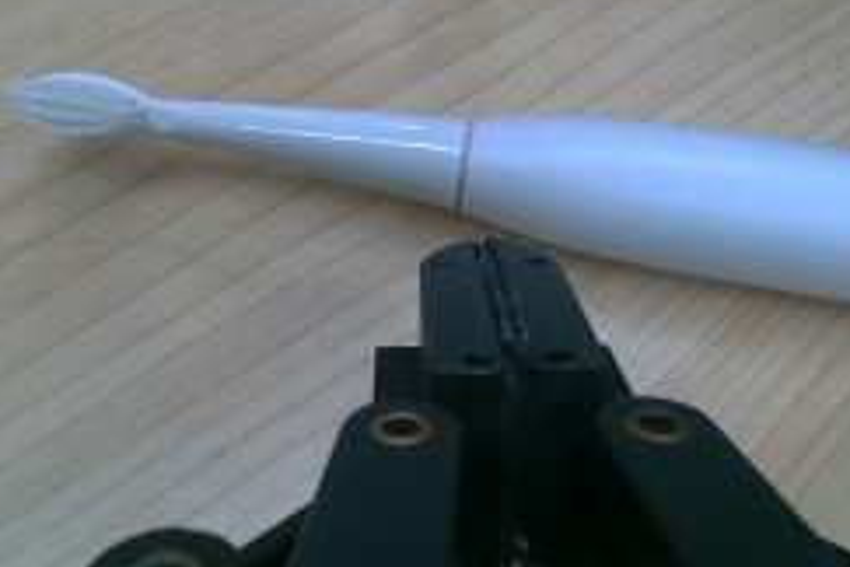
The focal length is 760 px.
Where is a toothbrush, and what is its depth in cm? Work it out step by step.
Position in the image: (743, 201)
Edge pixels: (570, 246), (591, 119)
Size in pixels = √((591 - 570)² + (246 - 119)²) = 129 px
Actual size ≈ 2.2 cm
Distance from the camera = focal length × actual size / size in pixels = 760 × 2.2 / 129 = 13.0 cm
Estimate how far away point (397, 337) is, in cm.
13.0
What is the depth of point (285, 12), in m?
0.164
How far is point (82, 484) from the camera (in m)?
0.120
